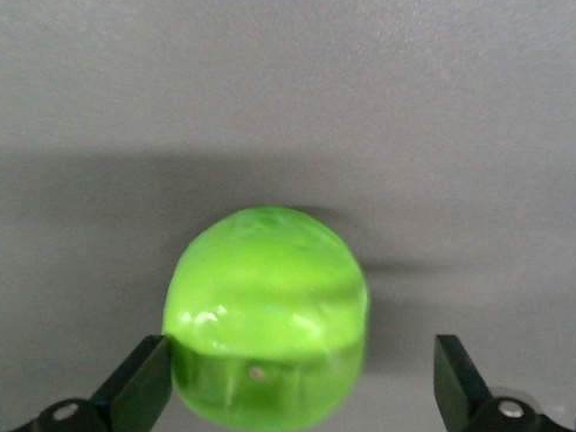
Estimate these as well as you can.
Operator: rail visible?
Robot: No
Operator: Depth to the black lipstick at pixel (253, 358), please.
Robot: The camera can't see the black lipstick from here.
